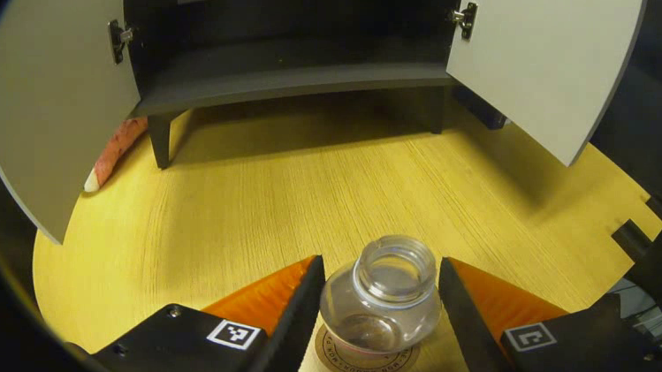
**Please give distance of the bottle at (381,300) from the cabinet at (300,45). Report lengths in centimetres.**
45.1cm

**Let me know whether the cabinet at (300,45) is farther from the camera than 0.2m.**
Yep

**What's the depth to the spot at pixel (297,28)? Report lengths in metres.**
0.481m

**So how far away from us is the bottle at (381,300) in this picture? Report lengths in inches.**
4.5in

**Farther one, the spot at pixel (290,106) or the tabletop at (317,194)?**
The spot at pixel (290,106)

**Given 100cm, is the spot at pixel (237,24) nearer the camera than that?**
Yep

